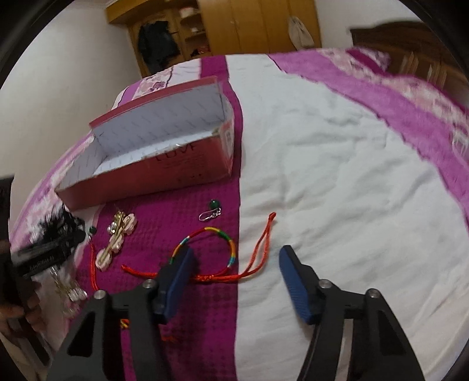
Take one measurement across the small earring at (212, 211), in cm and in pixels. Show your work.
Physical span: about 2.0 cm
Edge pixels: (205, 221), (219, 202)
Span in pixels = sqrt((219 - 205)^2 + (221 - 202)^2) = 24 px
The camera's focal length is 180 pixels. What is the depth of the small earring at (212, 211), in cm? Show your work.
Distance = focal length * physical span / span in pixels = 180 * 2.0 / 24 = 15.0 cm
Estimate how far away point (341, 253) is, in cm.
10.1
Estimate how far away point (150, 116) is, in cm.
26.1
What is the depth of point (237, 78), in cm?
64.9
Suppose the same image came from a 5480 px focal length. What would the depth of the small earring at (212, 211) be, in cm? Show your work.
Distance = focal length * physical span / span in pixels = 5480 * 2.0 / 24 = 456.7 cm
